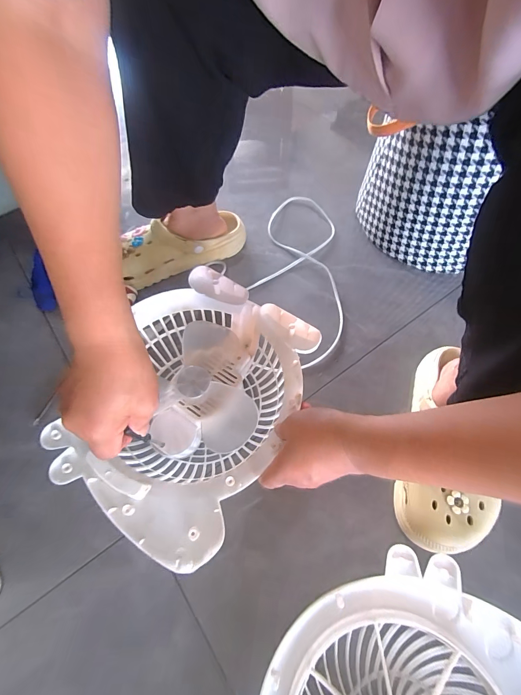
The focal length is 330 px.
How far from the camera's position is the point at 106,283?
249mm

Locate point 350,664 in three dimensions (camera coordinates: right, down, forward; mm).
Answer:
(83, 289, 296)

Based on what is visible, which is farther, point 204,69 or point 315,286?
point 315,286

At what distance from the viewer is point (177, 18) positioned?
226mm

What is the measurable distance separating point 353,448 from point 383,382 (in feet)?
0.847

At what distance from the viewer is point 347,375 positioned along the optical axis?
465mm

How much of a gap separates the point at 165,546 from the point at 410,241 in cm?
53.3

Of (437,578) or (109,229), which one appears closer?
(109,229)

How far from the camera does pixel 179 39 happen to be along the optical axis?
238 millimetres

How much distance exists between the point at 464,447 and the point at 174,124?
34.7cm

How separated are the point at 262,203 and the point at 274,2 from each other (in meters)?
1.049

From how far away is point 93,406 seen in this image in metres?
0.251

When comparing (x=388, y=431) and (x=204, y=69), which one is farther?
(x=204, y=69)

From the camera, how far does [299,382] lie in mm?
361

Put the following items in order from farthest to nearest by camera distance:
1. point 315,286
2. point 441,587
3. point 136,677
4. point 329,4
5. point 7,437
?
point 315,286 → point 7,437 → point 136,677 → point 441,587 → point 329,4

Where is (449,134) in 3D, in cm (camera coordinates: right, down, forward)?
(23.5, -26.4, 39.9)

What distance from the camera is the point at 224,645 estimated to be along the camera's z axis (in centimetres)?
33.0

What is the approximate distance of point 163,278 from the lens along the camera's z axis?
0.558 meters

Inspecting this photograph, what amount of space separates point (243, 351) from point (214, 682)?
335 millimetres

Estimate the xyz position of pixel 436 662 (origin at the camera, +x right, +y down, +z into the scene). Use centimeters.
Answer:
(15.6, 27.8, 28.5)

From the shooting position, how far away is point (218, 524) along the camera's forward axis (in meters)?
0.306

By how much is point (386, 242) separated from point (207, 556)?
20.59 inches

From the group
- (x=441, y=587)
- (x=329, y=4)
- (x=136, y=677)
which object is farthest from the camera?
(x=136, y=677)
